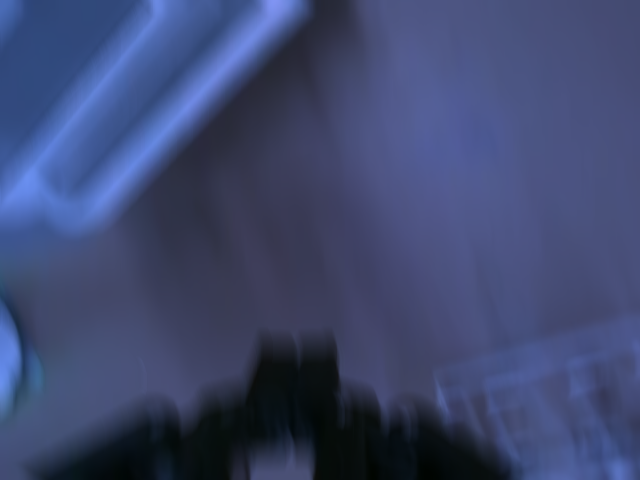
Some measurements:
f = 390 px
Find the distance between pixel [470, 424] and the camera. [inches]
Around 17.3 inches.
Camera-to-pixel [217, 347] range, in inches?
Around 18.8 inches.
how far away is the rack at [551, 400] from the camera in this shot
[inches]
Around 16.5 inches.
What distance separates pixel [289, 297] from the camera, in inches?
Around 17.6 inches.
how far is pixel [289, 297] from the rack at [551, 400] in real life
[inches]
Around 12.2 inches.
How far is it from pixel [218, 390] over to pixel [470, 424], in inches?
Around 12.1 inches.
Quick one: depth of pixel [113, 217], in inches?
Around 18.3 inches.
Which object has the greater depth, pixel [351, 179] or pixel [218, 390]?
Pixel [218, 390].
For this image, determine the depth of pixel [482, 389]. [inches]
Around 16.9 inches.
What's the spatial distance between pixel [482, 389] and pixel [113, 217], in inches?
Around 18.7 inches.
